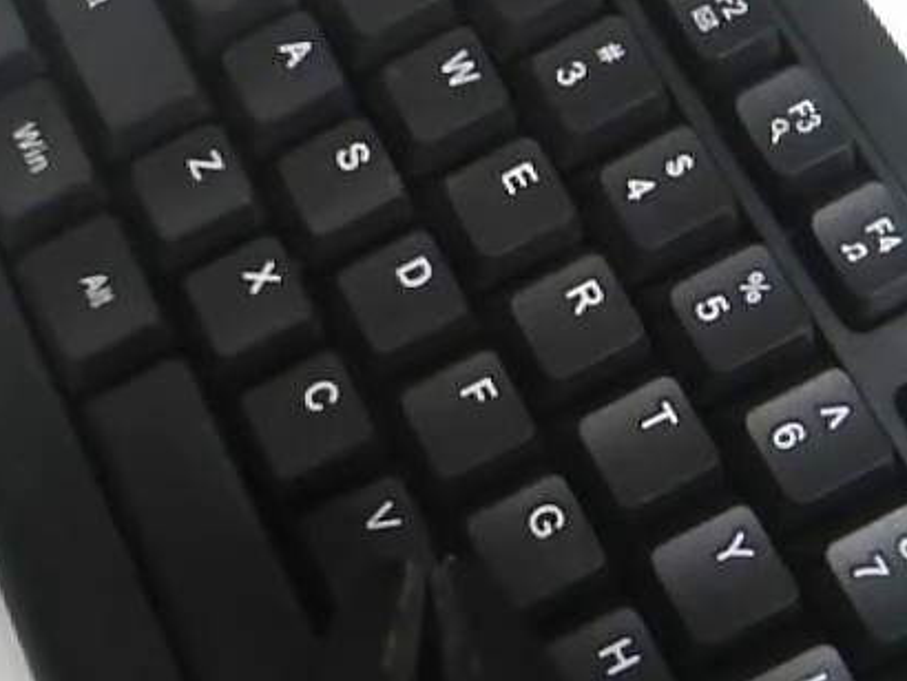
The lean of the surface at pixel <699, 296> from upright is 89 degrees.
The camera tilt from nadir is 14 degrees.
